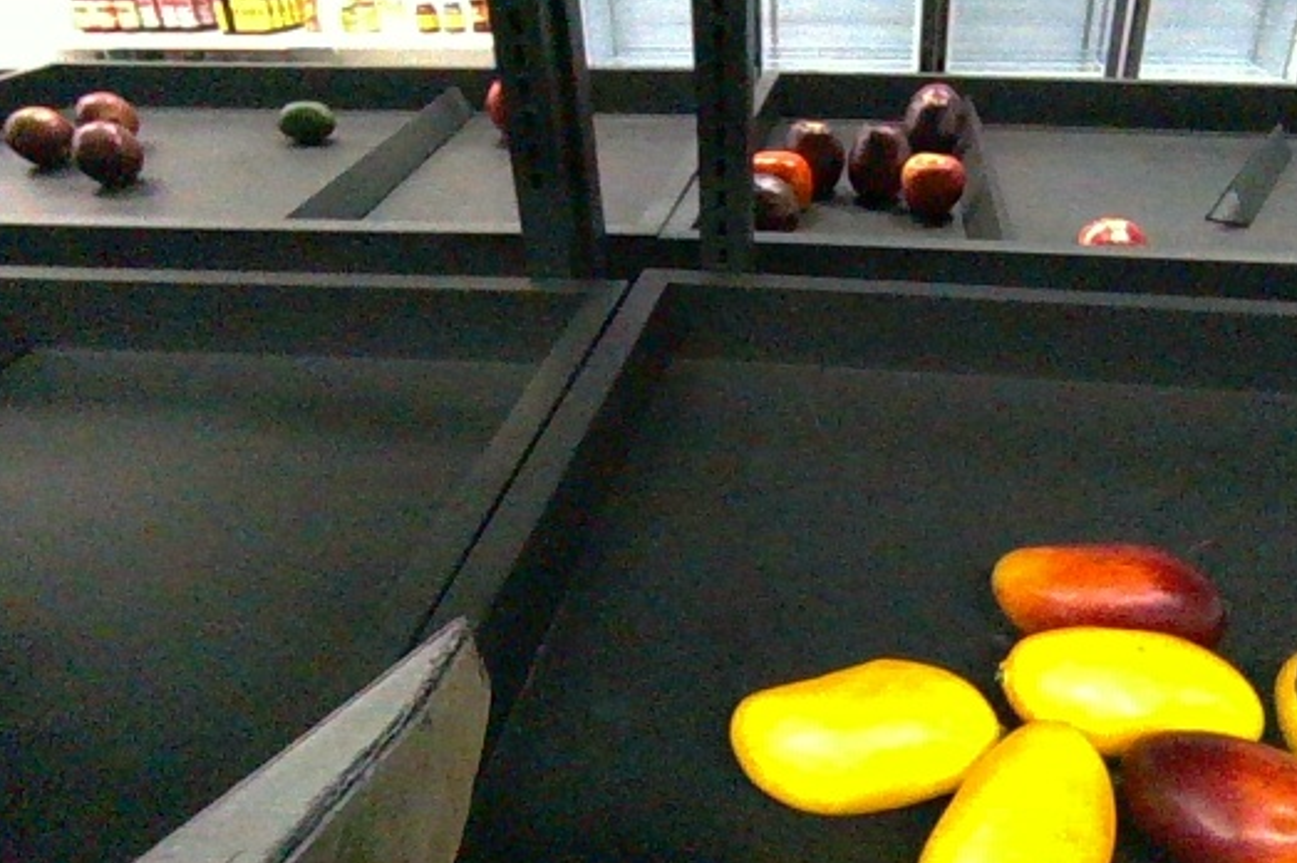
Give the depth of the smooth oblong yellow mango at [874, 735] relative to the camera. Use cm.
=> around 45.1 cm
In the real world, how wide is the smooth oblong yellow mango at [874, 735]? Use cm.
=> around 6.6 cm
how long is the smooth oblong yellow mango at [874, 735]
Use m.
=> around 0.121 m
